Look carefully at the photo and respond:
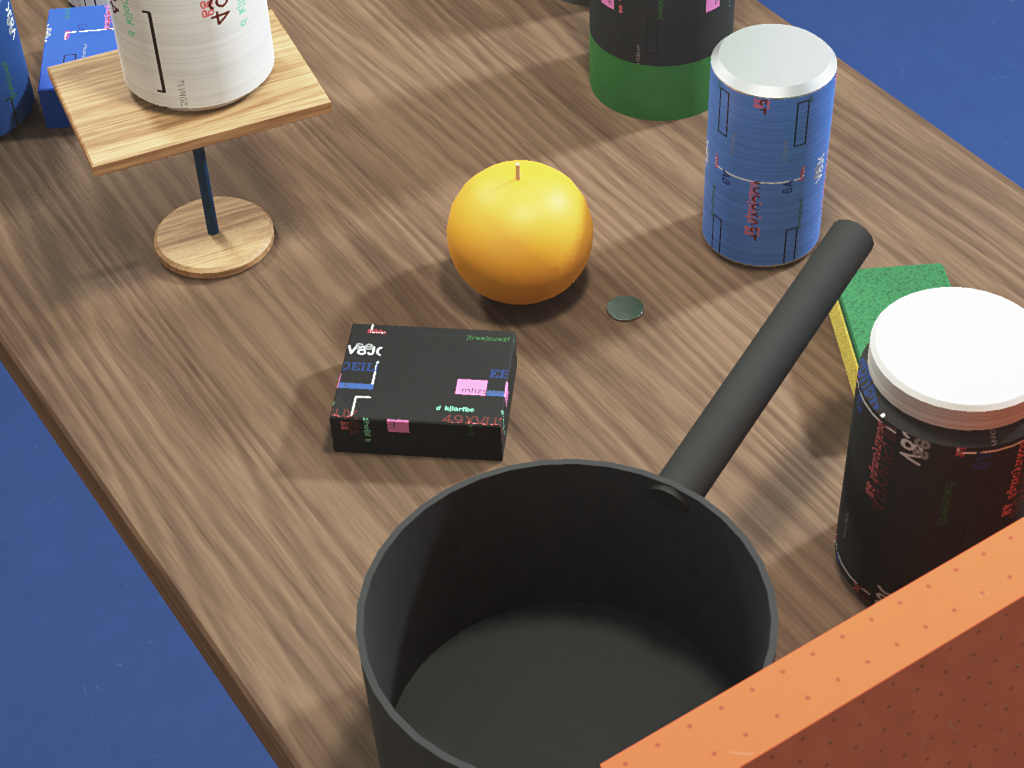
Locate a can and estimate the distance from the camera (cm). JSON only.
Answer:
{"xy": [767, 144], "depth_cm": 99.0}

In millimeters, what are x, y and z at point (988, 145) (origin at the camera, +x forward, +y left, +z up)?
(2677, -675, 338)

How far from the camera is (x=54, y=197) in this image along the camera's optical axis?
3.672 feet

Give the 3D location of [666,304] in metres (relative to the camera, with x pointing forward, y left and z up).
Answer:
(1.035, -0.085, 0.044)

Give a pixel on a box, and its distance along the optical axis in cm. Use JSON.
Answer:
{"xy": [425, 392], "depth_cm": 95.4}

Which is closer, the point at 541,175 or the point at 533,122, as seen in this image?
the point at 541,175

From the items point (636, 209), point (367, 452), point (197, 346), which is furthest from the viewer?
point (636, 209)

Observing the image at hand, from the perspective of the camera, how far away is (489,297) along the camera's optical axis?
1020 millimetres

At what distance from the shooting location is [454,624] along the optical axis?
34.01 inches

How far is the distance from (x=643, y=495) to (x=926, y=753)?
309 mm

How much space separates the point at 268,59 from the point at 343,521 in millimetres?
253

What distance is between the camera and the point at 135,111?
0.99 metres

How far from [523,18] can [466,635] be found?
51.5 cm

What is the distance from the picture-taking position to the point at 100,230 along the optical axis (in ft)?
3.59

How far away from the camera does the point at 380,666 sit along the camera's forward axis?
80.5 cm

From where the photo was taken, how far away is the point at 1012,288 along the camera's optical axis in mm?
1036

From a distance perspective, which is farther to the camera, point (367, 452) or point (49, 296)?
point (49, 296)

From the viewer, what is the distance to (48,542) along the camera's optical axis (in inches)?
86.25

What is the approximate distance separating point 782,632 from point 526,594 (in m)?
0.12
